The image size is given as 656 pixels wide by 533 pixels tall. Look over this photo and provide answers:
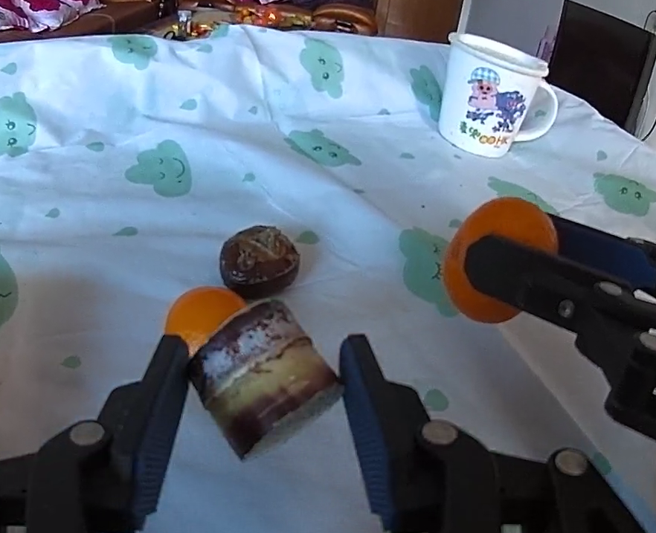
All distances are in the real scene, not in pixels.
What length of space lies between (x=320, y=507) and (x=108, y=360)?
0.331 feet

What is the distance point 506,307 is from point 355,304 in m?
0.090

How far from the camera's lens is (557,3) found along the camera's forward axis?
2201 millimetres

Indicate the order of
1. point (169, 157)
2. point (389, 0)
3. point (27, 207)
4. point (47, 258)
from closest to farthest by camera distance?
point (47, 258) → point (27, 207) → point (169, 157) → point (389, 0)

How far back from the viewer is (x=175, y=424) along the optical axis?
96 millimetres

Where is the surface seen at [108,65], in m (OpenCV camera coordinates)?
(-0.173, -0.162, 0.309)

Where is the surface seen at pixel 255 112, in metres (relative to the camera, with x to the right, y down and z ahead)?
(-0.060, -0.130, 0.365)

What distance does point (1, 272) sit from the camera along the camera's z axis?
0.598 feet

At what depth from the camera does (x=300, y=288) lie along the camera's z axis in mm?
223

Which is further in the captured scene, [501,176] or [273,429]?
[501,176]

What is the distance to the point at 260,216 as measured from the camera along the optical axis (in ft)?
0.860

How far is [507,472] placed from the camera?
0.075 m

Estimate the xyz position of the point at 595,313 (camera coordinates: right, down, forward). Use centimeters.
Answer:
(6.8, 1.3, 10.0)

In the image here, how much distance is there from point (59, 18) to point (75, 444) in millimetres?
2754

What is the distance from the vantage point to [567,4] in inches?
64.55

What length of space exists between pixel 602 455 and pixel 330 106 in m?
0.352

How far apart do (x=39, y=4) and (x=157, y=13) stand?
1055 millimetres

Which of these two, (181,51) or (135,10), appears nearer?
(181,51)

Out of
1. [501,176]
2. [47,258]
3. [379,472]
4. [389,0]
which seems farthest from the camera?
[389,0]

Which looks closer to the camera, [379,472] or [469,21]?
[379,472]

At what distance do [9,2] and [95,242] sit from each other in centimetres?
256.4

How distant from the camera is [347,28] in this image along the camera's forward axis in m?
3.033

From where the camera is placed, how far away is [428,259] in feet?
0.791
